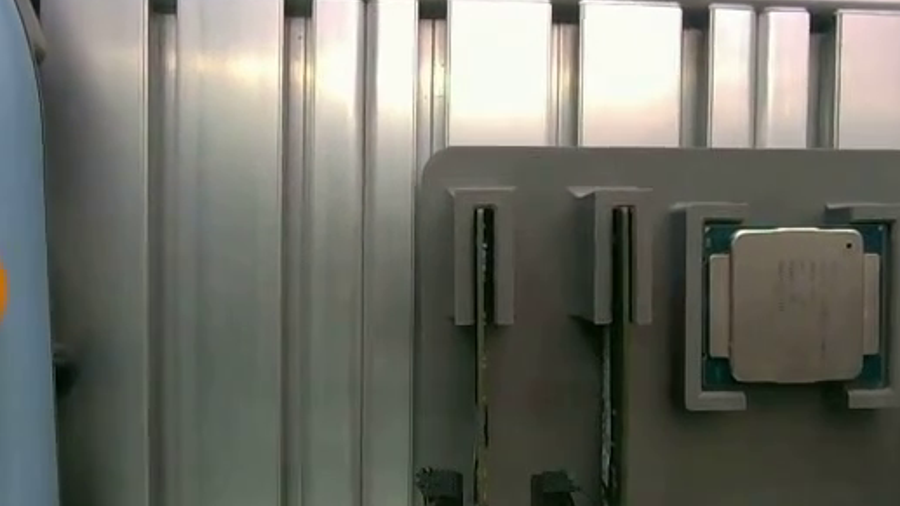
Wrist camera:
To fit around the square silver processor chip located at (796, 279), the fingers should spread 0.038 m.
